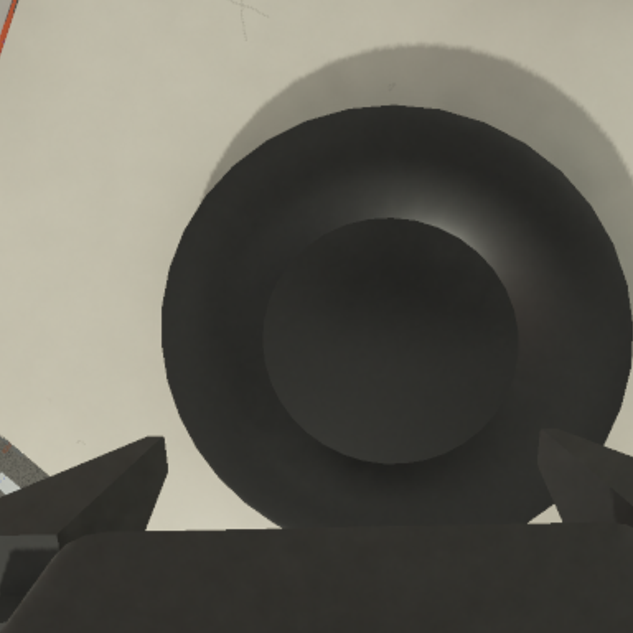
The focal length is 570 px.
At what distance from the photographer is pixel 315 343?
256 millimetres

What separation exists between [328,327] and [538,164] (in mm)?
108

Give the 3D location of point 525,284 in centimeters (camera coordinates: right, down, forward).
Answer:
(8.6, -1.3, 23.0)

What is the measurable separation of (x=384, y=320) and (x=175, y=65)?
0.137m

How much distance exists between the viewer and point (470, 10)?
0.218 meters

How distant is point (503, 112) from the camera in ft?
0.734

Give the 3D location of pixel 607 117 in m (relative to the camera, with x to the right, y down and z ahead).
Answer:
(0.113, -0.077, 0.217)

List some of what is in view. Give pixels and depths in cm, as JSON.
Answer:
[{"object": "plate", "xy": [393, 322], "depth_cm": 24.7}]

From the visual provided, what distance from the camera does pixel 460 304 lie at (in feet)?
0.786

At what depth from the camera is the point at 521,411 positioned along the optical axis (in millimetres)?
242

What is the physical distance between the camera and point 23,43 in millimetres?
253

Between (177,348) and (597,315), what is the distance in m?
0.178

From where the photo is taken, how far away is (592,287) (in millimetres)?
219

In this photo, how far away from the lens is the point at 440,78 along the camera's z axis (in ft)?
0.739
